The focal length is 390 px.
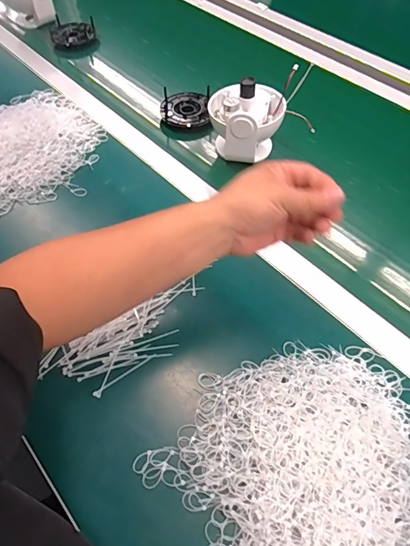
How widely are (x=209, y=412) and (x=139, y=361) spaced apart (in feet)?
0.330

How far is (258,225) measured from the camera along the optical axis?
0.374 m

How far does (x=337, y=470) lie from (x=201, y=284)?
25.5 cm

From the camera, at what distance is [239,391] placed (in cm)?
41.6

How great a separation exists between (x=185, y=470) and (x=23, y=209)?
1.450ft

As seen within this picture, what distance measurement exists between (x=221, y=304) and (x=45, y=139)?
1.402 ft

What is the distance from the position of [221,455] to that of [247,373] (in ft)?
0.284

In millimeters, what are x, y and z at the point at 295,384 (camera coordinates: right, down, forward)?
(94, 117, 414)

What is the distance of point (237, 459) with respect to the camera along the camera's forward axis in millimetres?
381

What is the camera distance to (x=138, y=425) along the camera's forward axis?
1.361ft

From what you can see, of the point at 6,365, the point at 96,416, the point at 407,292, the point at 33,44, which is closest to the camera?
the point at 6,365

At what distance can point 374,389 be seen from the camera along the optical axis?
0.416m

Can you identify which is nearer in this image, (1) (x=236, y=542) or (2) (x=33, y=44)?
(1) (x=236, y=542)

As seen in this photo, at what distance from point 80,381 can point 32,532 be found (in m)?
0.200

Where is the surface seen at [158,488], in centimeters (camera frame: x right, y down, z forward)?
(-4.4, 20.7, 37.8)

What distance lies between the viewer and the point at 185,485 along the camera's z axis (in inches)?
14.84

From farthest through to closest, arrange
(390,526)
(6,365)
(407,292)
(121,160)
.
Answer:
(121,160), (407,292), (390,526), (6,365)

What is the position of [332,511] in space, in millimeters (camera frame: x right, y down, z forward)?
(110, 206, 341)

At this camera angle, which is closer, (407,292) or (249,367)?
(249,367)

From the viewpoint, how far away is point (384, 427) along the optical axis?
0.380m

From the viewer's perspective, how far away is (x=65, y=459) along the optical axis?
39.1 centimetres

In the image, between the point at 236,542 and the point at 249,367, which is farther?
the point at 249,367

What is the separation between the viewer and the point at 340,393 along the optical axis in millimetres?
407
